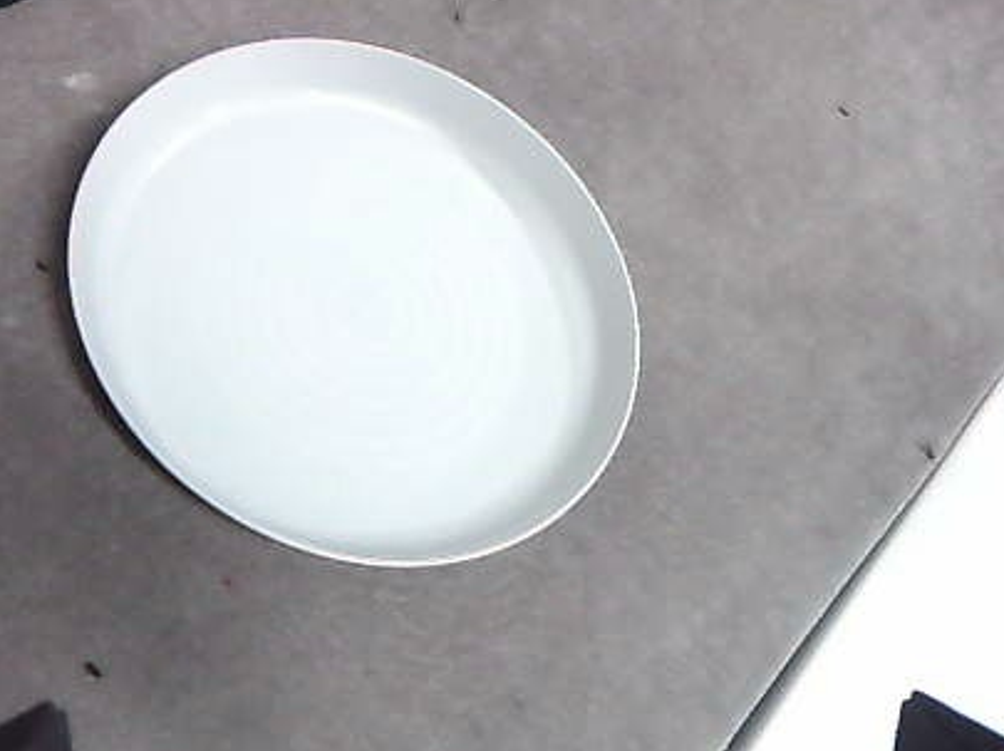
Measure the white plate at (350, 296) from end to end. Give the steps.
Actual span ~ 18.9 cm
Endpoints: (142, 92), (564, 515)
Span in pixels = sqrt((564 - 142)**2 + (515 - 92)**2) = 598 px
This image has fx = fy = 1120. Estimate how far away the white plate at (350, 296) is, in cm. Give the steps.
Depth = focal length * actual span / span in pixels = 1120 * 18.9 / 598 = 35.4 cm
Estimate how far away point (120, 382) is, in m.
0.327
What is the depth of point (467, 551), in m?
0.346
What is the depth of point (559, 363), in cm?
39.3
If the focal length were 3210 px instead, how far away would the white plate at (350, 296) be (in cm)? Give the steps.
Depth = focal length * actual span / span in pixels = 3210 * 18.9 / 598 = 101.5 cm
